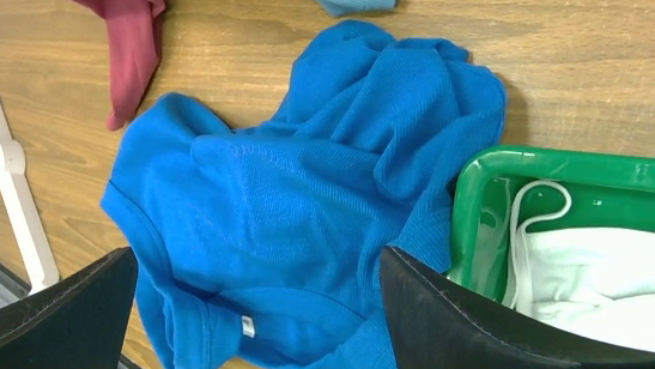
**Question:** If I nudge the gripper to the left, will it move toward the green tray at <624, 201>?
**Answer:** no

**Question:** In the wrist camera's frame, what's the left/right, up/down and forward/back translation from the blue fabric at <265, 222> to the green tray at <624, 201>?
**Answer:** 165 millimetres right, 14 millimetres up, 82 millimetres back

